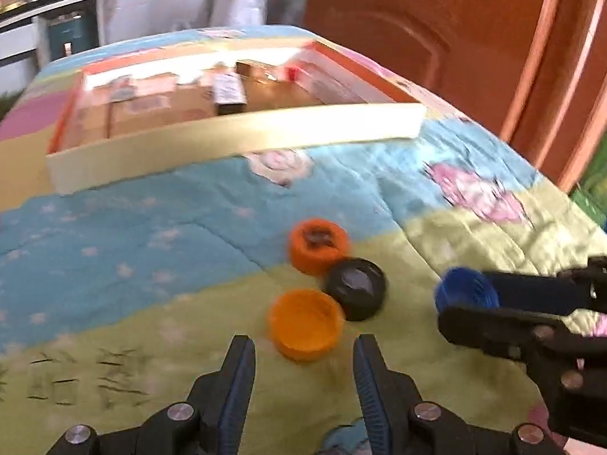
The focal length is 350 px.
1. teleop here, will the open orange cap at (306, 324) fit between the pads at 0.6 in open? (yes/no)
no
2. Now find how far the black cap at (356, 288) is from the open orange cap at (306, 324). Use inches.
1
